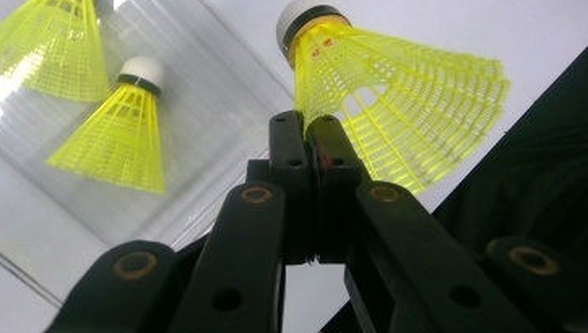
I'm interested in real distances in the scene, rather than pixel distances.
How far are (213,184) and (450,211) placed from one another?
0.766ft

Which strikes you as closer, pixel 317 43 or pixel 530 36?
pixel 317 43

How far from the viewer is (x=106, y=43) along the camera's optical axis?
0.223 meters

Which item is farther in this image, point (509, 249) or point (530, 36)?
point (530, 36)

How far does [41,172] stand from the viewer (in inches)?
8.82

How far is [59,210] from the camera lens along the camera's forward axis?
9.01 inches

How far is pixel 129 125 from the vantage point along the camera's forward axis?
0.636 ft

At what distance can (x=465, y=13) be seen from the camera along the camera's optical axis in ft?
0.914

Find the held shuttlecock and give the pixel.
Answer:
(393, 106)

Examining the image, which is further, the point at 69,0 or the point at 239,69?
the point at 239,69

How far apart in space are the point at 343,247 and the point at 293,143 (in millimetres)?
31

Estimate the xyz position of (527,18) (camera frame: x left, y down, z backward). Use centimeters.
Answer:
(-19.1, -12.1, -29.2)

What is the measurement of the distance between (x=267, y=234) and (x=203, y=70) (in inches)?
7.83

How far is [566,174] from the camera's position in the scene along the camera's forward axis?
366mm

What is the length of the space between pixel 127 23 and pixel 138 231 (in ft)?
0.459

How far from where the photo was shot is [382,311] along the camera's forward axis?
0.244ft

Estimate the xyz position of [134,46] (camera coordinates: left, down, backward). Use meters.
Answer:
(0.105, -0.079, -0.227)

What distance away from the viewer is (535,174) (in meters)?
0.365
